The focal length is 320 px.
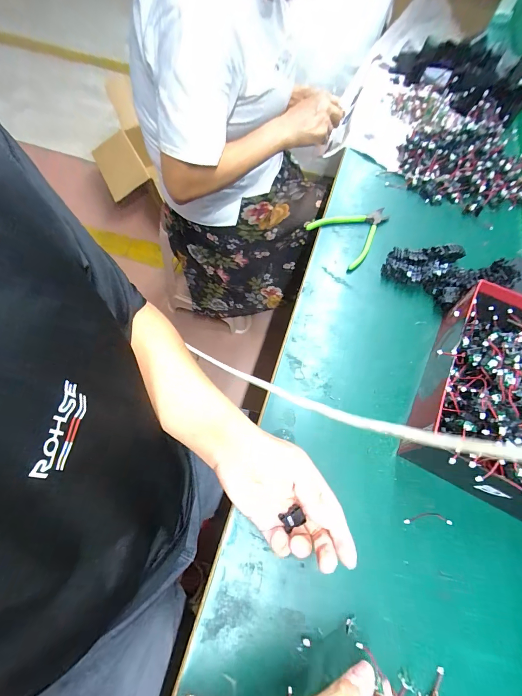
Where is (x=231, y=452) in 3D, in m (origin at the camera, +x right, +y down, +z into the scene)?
(-0.030, 0.105, 0.325)

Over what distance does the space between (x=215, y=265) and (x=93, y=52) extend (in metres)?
1.74

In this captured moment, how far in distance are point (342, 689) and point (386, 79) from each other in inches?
41.05

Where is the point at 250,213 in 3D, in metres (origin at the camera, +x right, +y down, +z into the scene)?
(-0.025, -0.320, 0.769)

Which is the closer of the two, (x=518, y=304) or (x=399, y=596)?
(x=399, y=596)

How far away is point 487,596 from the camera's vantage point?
1.120 feet

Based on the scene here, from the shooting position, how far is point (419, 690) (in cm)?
30.7

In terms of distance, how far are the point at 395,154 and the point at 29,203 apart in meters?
0.68

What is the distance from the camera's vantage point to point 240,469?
0.32 metres

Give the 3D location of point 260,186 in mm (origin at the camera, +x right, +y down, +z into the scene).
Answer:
(-1, -381, 766)

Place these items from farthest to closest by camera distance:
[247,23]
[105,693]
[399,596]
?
1. [247,23]
2. [105,693]
3. [399,596]

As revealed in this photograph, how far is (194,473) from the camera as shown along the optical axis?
0.52 metres

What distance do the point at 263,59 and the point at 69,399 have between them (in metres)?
0.66

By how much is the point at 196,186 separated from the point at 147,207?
0.88 metres

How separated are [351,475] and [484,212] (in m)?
0.52

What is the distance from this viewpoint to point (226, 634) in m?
0.32

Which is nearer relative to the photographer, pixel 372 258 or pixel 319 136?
pixel 372 258

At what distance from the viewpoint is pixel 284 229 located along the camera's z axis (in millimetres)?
818

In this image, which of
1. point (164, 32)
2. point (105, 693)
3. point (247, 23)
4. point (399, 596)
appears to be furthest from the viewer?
point (247, 23)

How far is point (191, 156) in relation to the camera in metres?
0.54

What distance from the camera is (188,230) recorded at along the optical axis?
865mm

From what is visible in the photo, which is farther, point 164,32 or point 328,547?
point 164,32

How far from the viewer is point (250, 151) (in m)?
0.60
